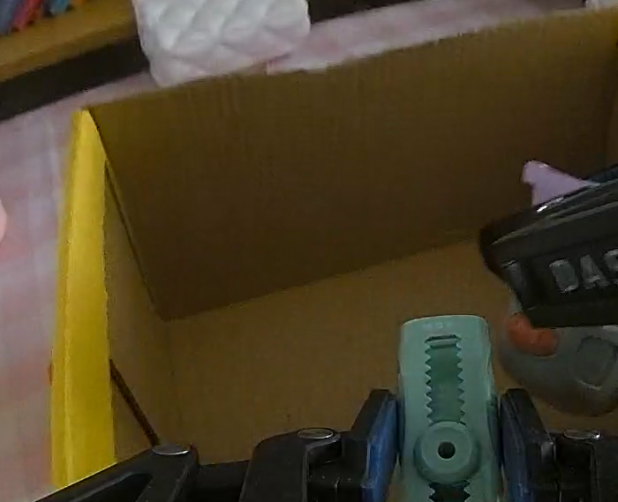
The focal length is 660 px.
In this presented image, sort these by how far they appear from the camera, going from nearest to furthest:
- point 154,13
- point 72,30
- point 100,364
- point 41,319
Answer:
point 100,364
point 41,319
point 154,13
point 72,30

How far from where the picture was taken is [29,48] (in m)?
0.511

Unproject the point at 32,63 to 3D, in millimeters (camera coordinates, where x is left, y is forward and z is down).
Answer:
(239, 505, -152)

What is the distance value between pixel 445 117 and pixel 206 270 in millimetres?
125

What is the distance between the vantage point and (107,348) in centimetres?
17.7

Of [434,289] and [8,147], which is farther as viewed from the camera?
[8,147]

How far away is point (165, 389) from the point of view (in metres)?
0.259

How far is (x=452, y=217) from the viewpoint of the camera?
0.310 metres

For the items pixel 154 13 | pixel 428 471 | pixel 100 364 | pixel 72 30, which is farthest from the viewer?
pixel 72 30

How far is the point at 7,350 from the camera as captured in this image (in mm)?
313

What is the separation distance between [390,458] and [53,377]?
0.084m

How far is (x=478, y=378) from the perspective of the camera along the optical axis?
0.405ft

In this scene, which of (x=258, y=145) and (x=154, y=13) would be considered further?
(x=154, y=13)

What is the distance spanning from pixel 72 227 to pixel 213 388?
119 millimetres

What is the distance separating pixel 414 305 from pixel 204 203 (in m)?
0.106

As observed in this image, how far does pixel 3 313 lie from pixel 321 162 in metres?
0.197

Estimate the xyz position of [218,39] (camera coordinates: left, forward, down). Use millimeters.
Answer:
(70, 458, -151)

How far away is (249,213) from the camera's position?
280mm

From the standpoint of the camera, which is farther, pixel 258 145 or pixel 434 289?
pixel 434 289

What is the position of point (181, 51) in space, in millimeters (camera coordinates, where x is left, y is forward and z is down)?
(95, 451, -140)

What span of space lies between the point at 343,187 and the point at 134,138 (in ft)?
0.302

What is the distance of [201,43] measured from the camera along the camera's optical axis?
455 millimetres

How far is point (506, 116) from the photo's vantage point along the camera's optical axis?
27.8cm
